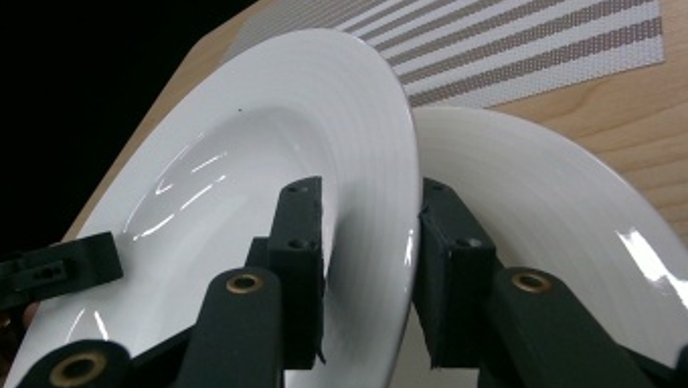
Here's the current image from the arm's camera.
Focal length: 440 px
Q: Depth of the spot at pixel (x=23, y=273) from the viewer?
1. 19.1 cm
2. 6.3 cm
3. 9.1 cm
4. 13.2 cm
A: 1.
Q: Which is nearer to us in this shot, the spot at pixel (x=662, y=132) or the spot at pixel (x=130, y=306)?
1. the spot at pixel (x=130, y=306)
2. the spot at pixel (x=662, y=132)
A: 2.
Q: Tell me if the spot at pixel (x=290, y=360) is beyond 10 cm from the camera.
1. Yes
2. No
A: 2.
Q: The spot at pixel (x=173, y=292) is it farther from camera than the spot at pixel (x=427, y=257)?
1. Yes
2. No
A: 1.
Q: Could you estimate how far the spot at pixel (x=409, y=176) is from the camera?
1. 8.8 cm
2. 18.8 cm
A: 1.
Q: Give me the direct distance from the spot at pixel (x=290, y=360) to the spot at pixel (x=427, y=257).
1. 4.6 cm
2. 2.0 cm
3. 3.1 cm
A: 3.
